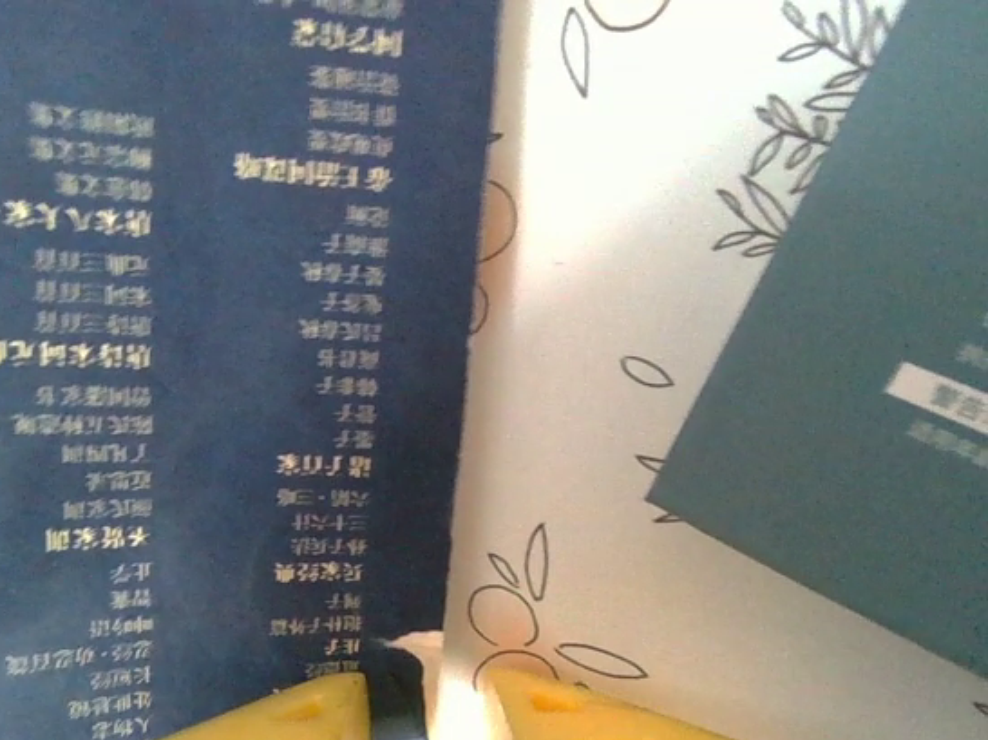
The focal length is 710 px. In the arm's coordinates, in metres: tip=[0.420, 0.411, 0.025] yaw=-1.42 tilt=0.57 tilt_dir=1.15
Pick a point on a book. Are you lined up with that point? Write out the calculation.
Book: pixel (154, 243)
Spot straight below the gripper: (435, 692)
Gap right in the picture ≈ -0.022 m
Gap up in the picture ≈ 0.058 m
Picture right, in the arm's axes = (cos(yaw), sin(yaw)) = (cos(-1.42), sin(-1.42)) = (0.150, -0.989)
Picture up, in the arm's axes = (-sin(yaw), cos(yaw)) = (0.989, 0.150)
Move = gap right × picture right + gap up × picture up = -0.022 × (0.150, -0.989) + 0.058 × (0.989, 0.150) = (0.054, 0.030) m
Goal = tip + move = (0.420, 0.411) + (0.054, 0.030) = (0.474, 0.441) m
Length of the move = √(0.054² + 0.030²) = 0.062 m
Lined up (within 0.02 m)? 0.062 ≥ 0.02, so no
